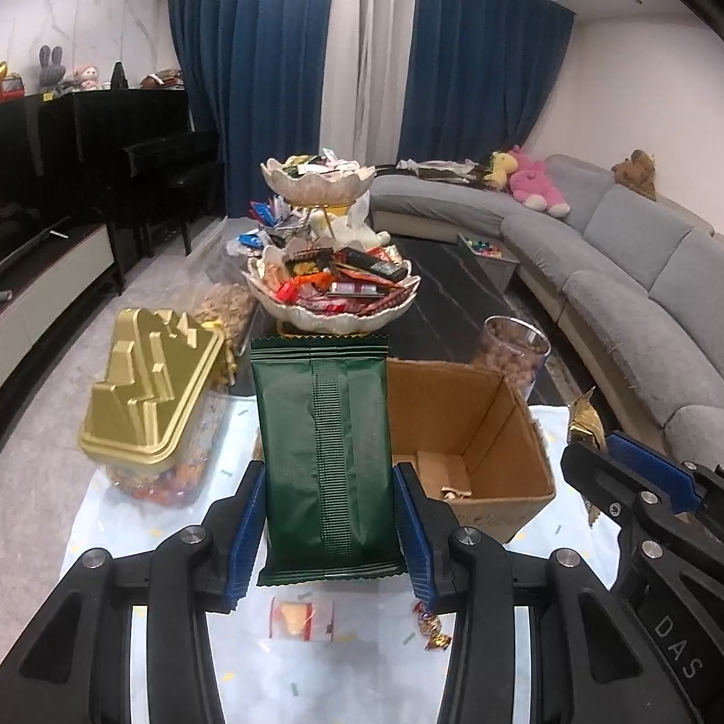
Of the pair the gold candy at (584, 422) and the gold-lidded candy jar at (153, 394), the one farther out is the gold-lidded candy jar.
Of the pair the dark green snack packet at (325, 450) and the open cardboard box at (514, 433), the one farther out is the open cardboard box.
Going straight from the gold-lidded candy jar at (153, 394) to the open cardboard box at (514, 433) covers 35 centimeters.
The span of the dark green snack packet at (325, 450) from edge to edge is 4 centimeters.
